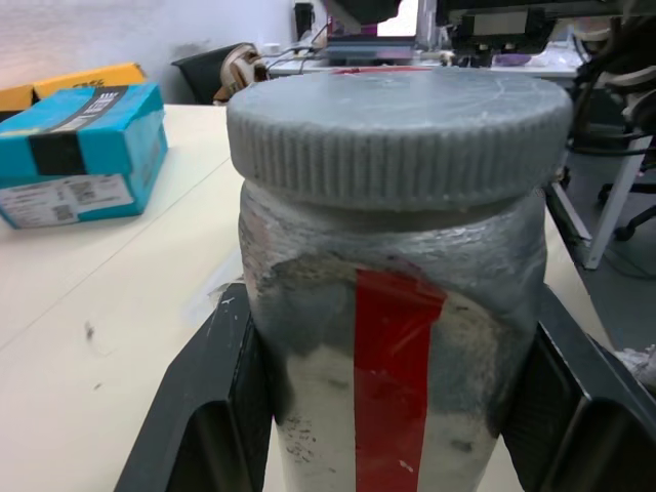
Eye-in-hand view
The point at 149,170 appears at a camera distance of 459 millimeters.
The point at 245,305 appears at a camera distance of 71 millimeters.
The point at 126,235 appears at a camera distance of 390 millimeters.
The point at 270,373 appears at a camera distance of 71 millimeters.
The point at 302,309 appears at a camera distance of 60 millimeters.
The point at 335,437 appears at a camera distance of 70 millimeters.
